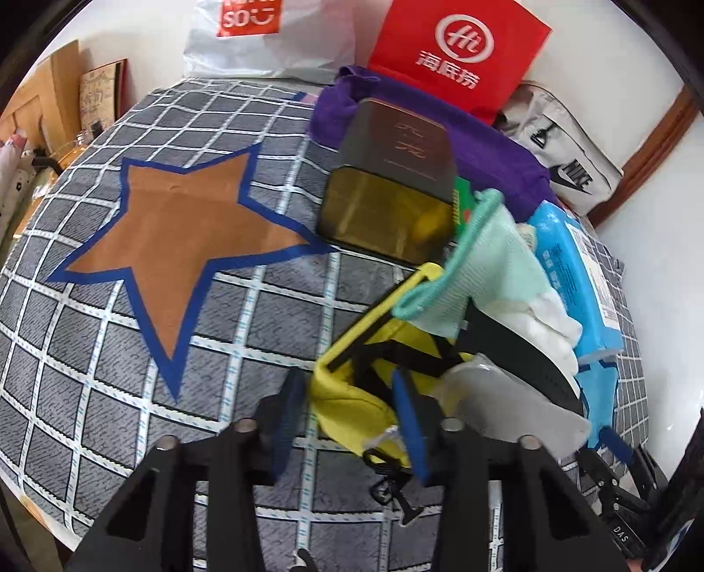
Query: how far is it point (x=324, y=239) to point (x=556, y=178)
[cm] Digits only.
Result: 49.3
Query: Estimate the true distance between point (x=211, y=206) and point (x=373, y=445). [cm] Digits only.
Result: 17.1
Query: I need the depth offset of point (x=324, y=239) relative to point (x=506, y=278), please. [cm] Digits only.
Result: 6.2
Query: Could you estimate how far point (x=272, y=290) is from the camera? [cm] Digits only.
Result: 14.5
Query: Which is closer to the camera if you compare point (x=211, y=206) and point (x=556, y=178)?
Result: point (x=211, y=206)
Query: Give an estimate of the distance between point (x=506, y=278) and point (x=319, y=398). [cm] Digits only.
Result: 10.0
